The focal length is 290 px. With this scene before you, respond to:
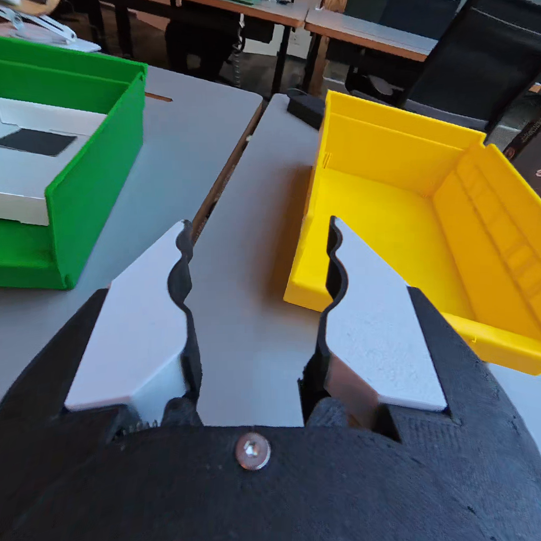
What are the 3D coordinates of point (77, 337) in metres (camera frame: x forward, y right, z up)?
(0.076, -0.050, -0.017)

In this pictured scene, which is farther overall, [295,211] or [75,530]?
[295,211]

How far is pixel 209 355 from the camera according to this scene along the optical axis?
223mm

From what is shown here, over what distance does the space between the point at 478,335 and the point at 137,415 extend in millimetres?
235

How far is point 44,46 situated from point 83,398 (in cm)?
44.8

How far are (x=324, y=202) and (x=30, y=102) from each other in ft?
1.317

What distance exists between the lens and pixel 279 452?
2.08 inches

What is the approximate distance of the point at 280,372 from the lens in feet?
0.741

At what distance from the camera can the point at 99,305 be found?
0.084 meters

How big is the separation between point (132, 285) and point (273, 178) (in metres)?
0.337

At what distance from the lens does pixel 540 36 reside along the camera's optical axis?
0.952m

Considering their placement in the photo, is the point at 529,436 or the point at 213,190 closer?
the point at 529,436

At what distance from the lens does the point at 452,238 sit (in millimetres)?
365

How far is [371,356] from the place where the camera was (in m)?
0.073

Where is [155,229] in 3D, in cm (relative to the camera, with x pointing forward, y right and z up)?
(30.1, -12.2, 4.4)

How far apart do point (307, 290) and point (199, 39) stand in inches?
90.51

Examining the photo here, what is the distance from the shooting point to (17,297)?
0.223 m

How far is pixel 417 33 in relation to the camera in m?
1.925

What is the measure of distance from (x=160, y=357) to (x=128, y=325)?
0.015 meters

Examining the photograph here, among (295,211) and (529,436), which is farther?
(295,211)

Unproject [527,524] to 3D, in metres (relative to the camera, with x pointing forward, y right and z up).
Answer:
(0.050, 0.039, -0.039)
